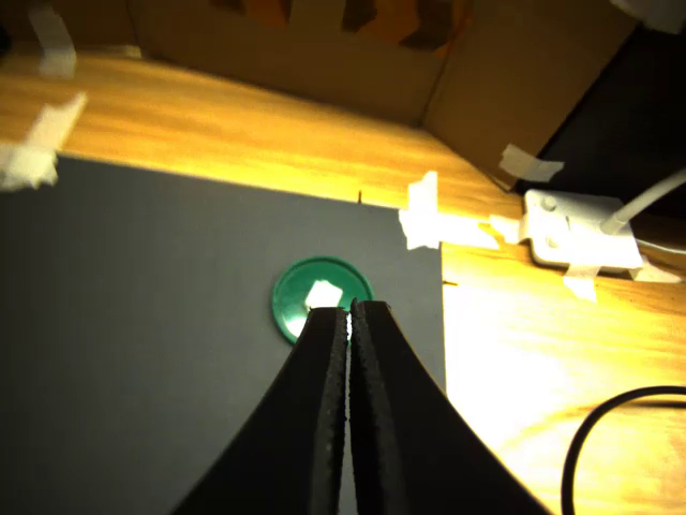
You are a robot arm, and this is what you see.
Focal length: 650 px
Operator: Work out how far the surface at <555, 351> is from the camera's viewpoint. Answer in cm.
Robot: about 35.3 cm
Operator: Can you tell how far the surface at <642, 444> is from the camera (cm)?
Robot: about 34.0 cm
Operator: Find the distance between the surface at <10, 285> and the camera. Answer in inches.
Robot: about 12.5 in
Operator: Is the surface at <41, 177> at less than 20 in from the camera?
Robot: yes
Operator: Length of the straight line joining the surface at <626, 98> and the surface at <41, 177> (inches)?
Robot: about 12.1 in
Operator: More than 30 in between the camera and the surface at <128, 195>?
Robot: no
